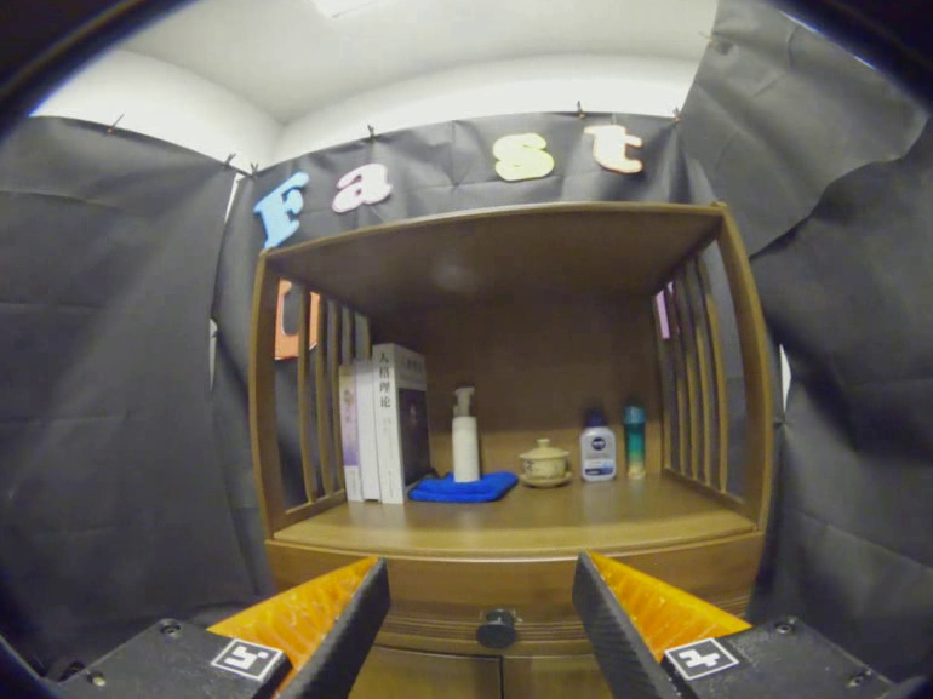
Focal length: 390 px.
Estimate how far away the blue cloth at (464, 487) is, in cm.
59.8
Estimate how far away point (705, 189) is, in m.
0.88
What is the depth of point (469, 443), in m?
0.66
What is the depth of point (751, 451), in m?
0.32
